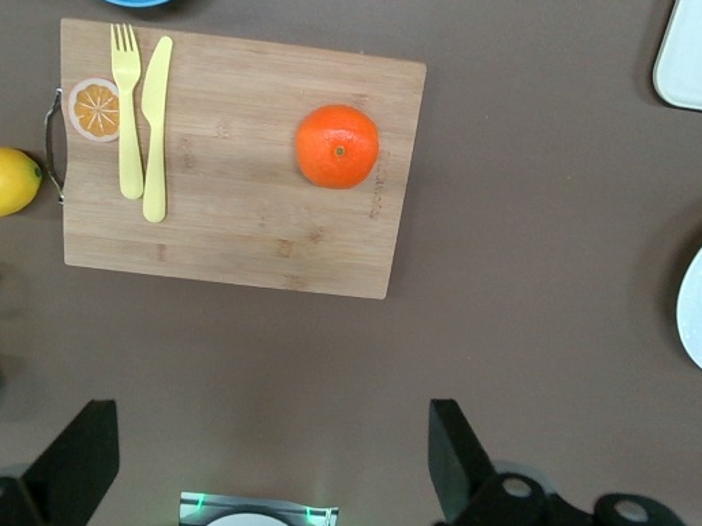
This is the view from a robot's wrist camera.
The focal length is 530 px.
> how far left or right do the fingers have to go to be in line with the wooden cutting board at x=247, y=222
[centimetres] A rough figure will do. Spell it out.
left five centimetres
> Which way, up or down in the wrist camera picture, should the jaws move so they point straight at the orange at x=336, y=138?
up
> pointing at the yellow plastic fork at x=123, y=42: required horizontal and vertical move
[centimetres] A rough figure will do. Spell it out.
left fifteen centimetres, then up eighteen centimetres
